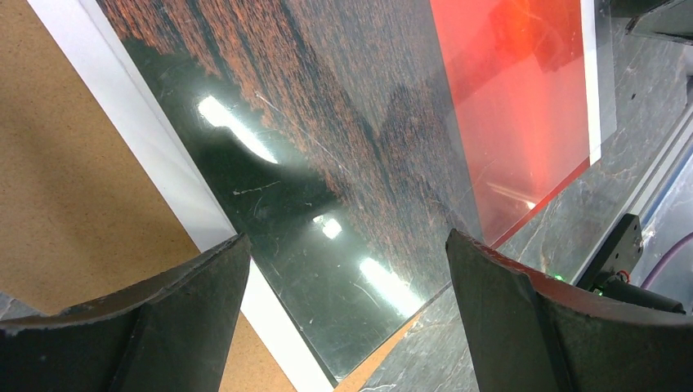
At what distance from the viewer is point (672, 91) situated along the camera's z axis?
0.366 metres

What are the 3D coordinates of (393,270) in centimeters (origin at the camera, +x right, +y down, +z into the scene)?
(2.3, 4.2, 20.3)

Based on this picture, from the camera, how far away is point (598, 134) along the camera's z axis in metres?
0.299

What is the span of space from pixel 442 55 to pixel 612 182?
261 mm

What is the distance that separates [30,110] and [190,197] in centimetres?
5.3

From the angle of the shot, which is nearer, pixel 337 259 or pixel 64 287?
pixel 64 287

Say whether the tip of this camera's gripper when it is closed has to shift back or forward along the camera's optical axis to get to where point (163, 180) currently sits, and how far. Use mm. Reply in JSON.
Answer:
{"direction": "back", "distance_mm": 20}

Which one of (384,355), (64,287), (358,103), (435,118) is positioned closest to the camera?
(64,287)

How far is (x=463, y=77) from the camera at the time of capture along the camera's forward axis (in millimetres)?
198

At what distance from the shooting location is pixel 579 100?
26.5 cm

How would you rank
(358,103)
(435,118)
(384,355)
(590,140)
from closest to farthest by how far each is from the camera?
(358,103)
(435,118)
(384,355)
(590,140)

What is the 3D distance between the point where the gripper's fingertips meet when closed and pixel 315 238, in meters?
0.026

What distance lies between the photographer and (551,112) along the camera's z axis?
0.817 feet

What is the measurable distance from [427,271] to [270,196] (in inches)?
4.53

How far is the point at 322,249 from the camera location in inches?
6.83

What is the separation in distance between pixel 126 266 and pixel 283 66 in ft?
0.319

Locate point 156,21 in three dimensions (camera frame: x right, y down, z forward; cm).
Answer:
(-6.6, -5.9, 11.7)

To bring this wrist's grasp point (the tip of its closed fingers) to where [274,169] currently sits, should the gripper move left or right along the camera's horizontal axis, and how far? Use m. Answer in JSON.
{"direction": "left", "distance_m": 0.031}

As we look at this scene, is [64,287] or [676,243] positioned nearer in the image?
[64,287]

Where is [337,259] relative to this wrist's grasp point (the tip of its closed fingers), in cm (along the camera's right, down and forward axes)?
(-0.6, 1.3, 3.0)

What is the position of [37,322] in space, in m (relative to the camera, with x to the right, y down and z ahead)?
(-0.056, 0.022, 0.062)

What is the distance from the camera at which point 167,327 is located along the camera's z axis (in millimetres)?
83

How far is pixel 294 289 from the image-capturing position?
0.558ft

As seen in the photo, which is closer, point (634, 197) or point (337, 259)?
point (337, 259)

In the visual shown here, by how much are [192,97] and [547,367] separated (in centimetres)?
13.5

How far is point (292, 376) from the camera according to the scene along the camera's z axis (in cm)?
18.1

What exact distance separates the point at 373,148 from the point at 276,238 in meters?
0.064
